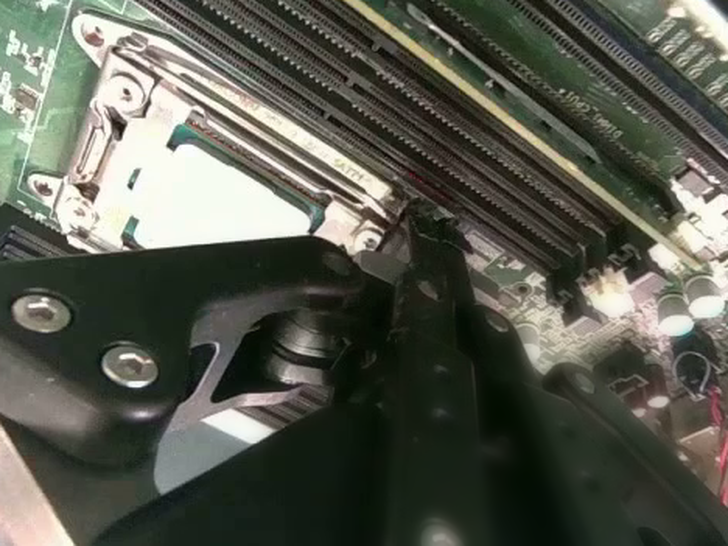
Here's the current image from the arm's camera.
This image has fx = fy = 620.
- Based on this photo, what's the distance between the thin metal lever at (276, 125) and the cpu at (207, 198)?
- 28 mm
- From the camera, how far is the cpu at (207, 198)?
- 160 mm
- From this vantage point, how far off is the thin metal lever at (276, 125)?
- 148 mm
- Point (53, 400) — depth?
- 66 mm
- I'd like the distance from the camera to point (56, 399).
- 66 mm
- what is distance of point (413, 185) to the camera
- 154 mm
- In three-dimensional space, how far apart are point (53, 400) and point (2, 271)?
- 18 mm
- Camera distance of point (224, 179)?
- 155 mm
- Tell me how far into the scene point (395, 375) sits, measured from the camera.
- 87 mm
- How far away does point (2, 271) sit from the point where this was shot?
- 73 mm
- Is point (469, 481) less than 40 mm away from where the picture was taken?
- No
